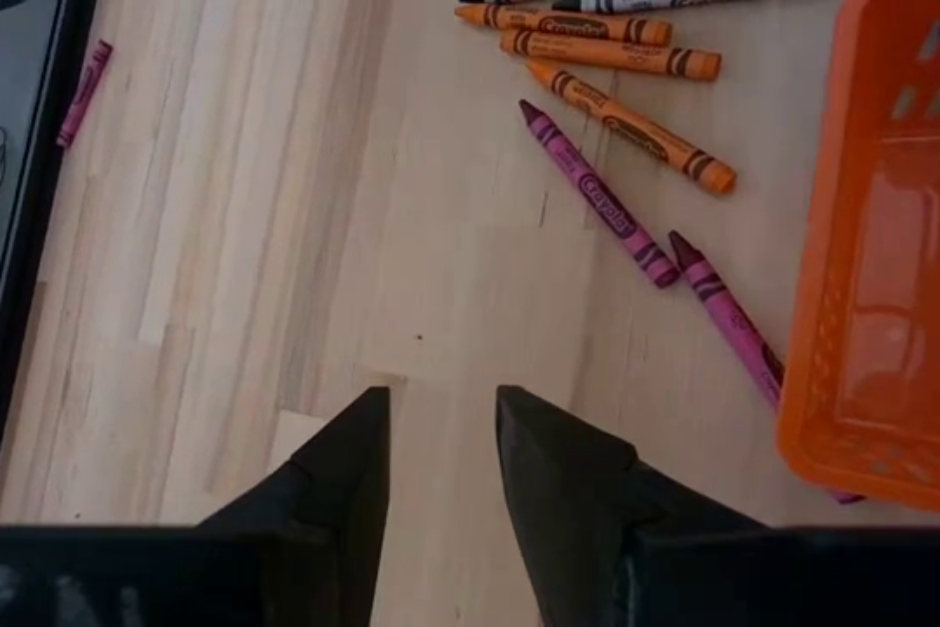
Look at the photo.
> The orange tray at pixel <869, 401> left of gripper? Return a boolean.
false
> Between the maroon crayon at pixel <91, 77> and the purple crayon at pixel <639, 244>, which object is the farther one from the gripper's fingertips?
maroon crayon
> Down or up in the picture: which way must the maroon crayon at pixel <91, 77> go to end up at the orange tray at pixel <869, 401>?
down
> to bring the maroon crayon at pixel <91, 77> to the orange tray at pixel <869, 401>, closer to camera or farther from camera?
closer
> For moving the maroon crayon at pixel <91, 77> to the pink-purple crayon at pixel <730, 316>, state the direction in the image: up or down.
down
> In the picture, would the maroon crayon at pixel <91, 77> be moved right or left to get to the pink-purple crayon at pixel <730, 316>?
right
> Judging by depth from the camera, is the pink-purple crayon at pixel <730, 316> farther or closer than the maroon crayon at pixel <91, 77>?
closer
